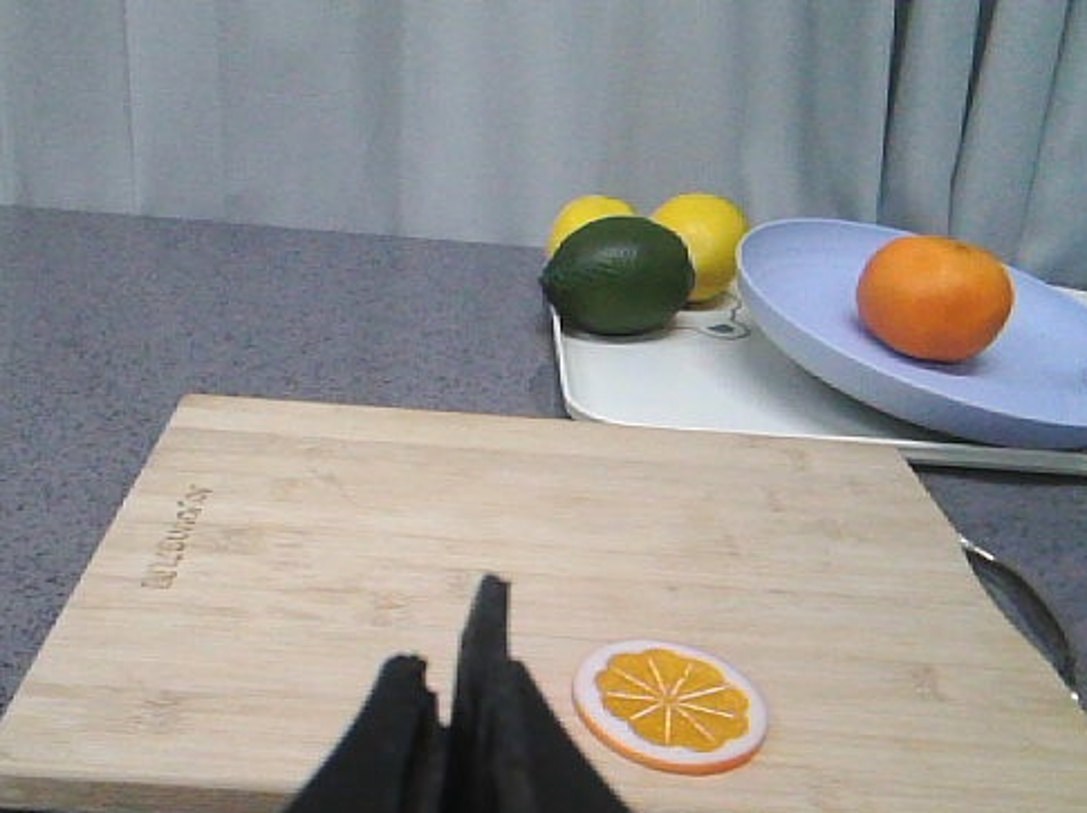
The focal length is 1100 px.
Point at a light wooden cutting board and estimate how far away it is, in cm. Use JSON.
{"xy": [292, 543], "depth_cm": 40.1}
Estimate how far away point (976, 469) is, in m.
0.529
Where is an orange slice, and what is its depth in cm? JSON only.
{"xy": [666, 704], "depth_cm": 33.1}
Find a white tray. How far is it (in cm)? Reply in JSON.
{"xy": [711, 375], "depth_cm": 60.4}
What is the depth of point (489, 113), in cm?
75.4
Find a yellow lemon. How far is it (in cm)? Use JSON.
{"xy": [711, 225], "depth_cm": 66.6}
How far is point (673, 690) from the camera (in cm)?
33.8
